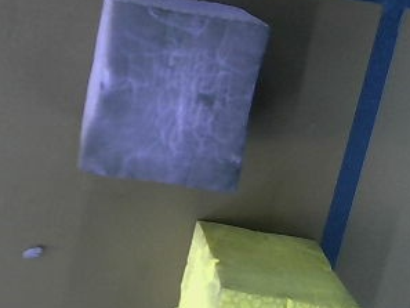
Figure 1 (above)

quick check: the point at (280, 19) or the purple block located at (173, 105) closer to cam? the purple block located at (173, 105)
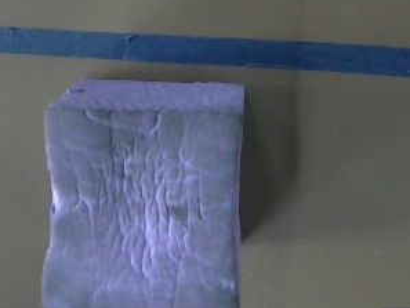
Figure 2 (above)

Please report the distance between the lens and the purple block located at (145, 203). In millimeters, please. 171 millimeters
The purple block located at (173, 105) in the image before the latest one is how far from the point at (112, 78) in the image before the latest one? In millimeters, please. 23 millimeters
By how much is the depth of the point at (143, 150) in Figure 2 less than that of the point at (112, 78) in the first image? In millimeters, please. 45 millimeters
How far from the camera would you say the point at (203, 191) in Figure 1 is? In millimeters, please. 299 millimeters
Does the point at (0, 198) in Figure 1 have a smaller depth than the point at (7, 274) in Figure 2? nope
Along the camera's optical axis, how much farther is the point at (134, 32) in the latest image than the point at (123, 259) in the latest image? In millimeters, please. 47 millimeters
